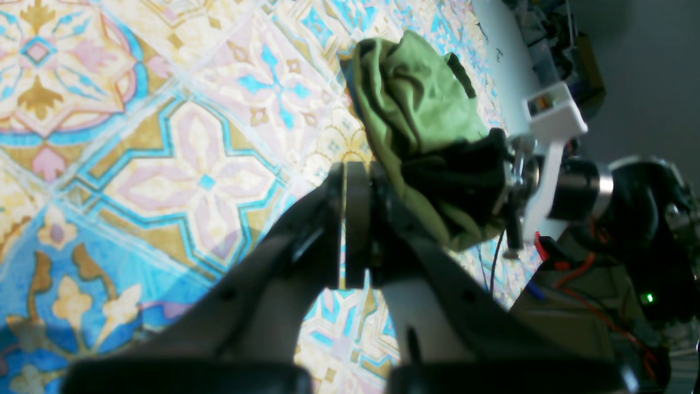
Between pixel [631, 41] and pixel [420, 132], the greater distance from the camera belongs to pixel [631, 41].
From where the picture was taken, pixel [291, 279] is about 0.08 m away.
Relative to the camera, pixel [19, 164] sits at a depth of 0.11 m.
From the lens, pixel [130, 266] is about 0.13 m away.
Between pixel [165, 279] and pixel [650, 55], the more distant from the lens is pixel [650, 55].
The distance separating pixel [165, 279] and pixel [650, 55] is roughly 2.08 m.
